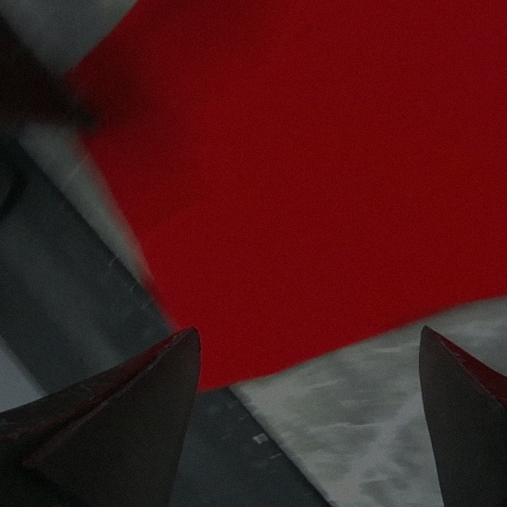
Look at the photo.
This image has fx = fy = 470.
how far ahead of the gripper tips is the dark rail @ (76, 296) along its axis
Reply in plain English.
The approach-axis offset between the TCP and the dark rail @ (76, 296) is 3.9 inches.
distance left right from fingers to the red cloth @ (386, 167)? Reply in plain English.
I need to move sideways to line up with the red cloth @ (386, 167), and the move is 1.3 inches right.
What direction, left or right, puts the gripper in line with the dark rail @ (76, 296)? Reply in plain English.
Relative to my fingers, the dark rail @ (76, 296) is on my left.
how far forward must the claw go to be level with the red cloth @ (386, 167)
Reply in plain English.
Projected onto the approach axis, the distance from the fingertips to the red cloth @ (386, 167) comes to 3.8 inches.
